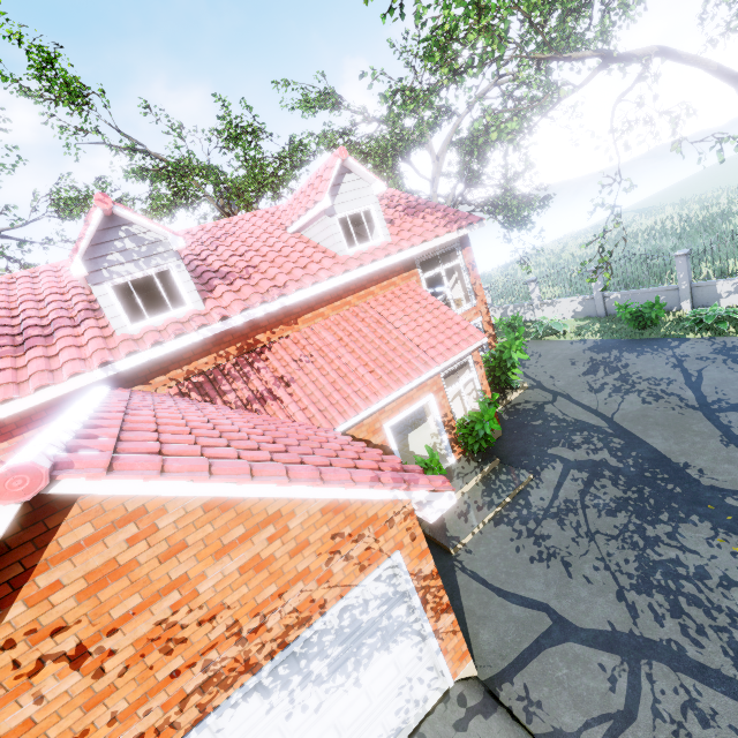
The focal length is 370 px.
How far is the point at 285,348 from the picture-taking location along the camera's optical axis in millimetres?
9859

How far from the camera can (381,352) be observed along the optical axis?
10023 mm

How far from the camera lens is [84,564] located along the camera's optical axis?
122 inches

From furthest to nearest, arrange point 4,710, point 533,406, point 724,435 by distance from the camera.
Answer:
point 533,406, point 724,435, point 4,710

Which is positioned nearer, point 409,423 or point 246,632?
point 246,632

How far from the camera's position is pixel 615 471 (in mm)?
8680

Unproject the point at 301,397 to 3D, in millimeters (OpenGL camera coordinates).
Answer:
(-1598, -669, -8742)

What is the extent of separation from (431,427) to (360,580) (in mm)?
8765

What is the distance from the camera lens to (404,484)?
177 inches

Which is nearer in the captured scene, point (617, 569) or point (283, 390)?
point (617, 569)

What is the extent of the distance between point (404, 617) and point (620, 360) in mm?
12723

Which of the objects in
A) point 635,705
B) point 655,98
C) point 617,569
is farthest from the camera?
point 655,98

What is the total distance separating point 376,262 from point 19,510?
9.40 m

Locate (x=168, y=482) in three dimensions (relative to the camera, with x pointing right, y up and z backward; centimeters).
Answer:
(-170, -97, -314)

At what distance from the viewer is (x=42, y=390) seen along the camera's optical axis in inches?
276

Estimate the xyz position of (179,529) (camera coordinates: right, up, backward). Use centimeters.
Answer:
(-178, -151, -347)

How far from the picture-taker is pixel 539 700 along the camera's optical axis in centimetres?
522

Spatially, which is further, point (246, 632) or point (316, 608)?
point (316, 608)

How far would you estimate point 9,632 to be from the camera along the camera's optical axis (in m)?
2.88

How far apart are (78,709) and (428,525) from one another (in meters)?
7.09

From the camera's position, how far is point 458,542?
321 inches

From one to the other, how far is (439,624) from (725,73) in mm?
14403

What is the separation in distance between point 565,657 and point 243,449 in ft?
18.8
